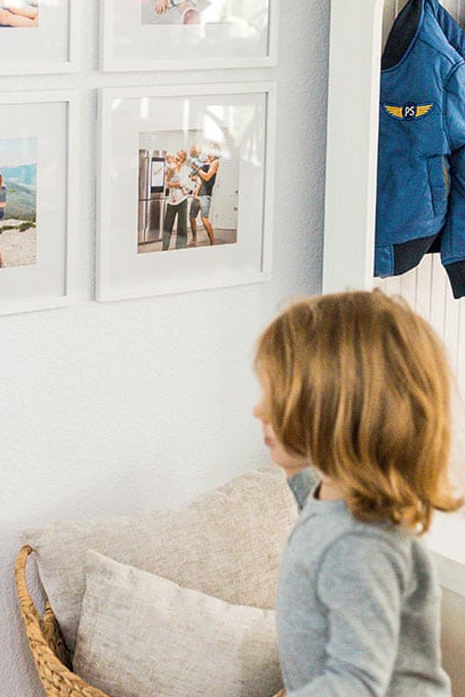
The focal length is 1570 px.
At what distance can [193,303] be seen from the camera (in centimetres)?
255

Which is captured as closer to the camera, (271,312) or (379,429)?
(379,429)

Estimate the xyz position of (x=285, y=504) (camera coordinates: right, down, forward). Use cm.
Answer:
(8, 24, 250)

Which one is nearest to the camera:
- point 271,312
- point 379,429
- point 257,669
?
point 379,429

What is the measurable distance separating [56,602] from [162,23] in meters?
0.89

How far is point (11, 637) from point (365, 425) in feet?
3.34

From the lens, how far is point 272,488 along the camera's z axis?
2.51 meters

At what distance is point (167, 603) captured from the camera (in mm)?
2275

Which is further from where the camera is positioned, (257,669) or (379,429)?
(257,669)

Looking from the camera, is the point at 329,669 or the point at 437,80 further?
the point at 437,80

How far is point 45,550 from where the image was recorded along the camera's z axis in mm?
2350

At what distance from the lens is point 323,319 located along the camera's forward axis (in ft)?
5.53

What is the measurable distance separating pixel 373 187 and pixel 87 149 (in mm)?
465

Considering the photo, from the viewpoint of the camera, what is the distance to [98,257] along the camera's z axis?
2.42m

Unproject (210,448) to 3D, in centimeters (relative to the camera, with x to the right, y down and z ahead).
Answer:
(-4, 16, 263)

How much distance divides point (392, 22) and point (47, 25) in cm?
63

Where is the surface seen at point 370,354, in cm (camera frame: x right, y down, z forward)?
(15, 1, 167)

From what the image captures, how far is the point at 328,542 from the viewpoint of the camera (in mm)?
1679

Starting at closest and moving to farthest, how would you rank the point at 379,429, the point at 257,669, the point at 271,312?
the point at 379,429 < the point at 257,669 < the point at 271,312

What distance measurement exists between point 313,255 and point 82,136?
1.63 feet

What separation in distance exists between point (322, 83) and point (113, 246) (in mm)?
478

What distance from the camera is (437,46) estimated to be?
2.52 meters

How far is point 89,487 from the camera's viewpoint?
2.51m
